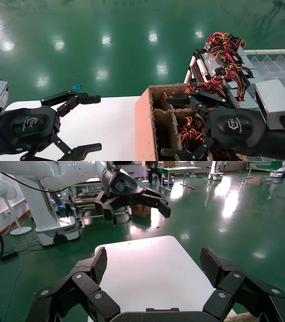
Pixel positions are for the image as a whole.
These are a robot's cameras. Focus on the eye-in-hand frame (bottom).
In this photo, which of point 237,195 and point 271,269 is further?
point 237,195

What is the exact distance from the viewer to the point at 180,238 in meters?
2.213

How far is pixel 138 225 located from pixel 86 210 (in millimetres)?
1436

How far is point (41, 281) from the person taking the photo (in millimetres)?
1565

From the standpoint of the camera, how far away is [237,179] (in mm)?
5723

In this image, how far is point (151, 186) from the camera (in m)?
5.063

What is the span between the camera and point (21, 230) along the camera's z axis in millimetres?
2511

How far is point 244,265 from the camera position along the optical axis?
169.4 cm

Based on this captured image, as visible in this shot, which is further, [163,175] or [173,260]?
[163,175]

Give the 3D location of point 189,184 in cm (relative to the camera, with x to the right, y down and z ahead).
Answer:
(162.6, -207.4, 513.6)

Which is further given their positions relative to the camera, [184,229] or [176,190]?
[176,190]

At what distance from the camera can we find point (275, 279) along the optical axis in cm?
150.4

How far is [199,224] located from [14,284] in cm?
268.2

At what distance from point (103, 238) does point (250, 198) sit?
379.5 cm

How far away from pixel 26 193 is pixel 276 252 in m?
3.185

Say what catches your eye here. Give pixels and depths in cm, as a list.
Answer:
- white table (148, 268): 80.4 cm

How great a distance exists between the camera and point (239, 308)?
4.048ft

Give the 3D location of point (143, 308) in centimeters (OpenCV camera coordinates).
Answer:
(-0.2, 26.9, 59.8)
